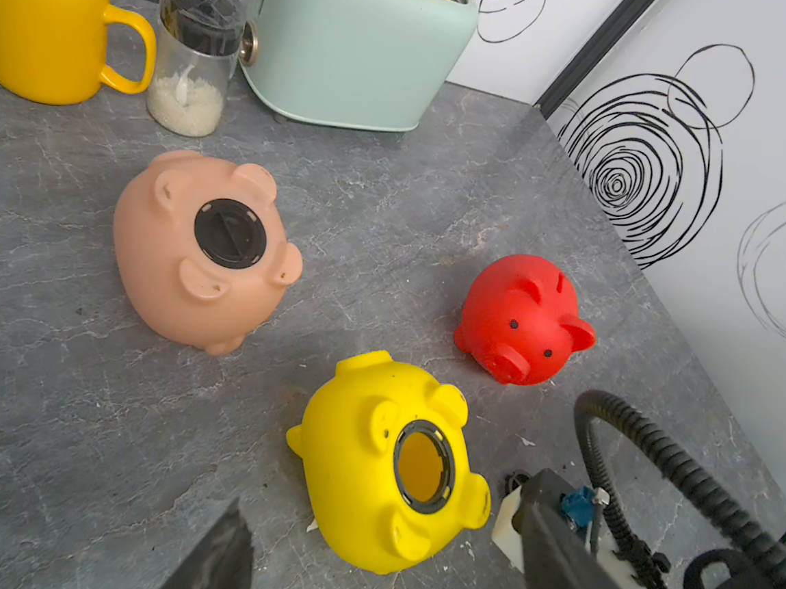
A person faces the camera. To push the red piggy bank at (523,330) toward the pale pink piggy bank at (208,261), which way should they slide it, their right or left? right
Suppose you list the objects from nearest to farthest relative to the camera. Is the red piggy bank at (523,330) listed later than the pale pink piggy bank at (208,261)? yes
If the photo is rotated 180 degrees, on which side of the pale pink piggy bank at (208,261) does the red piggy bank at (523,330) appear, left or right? left
